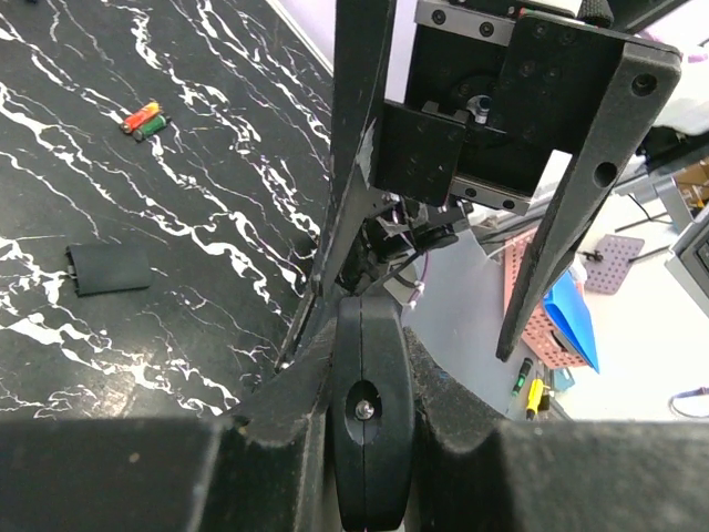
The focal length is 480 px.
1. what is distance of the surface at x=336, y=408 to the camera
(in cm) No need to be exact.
Close to 9 centimeters.
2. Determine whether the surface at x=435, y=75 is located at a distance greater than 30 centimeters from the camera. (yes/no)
No
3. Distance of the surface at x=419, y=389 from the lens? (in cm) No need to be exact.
The camera is 9 centimeters from the surface at x=419, y=389.
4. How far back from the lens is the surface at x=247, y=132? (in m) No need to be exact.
Roughly 0.54 meters from the viewpoint.
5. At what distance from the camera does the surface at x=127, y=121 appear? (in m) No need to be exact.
Close to 0.43 meters.
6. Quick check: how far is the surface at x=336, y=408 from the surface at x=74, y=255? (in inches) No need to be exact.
They're about 14 inches apart.
